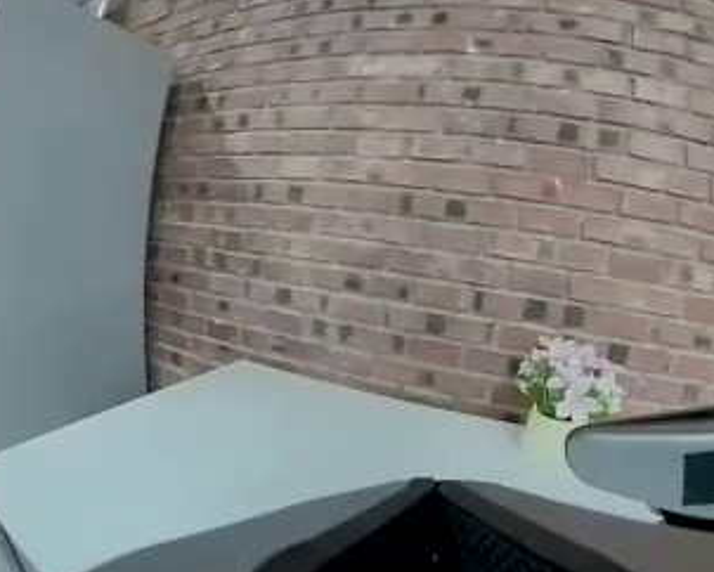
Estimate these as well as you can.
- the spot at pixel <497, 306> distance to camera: 638 millimeters
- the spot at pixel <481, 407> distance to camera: 661 millimeters
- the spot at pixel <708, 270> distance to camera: 472 millimeters
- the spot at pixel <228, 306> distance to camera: 887 millimeters
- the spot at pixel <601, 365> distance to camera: 467 millimeters
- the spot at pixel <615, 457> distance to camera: 99 millimeters
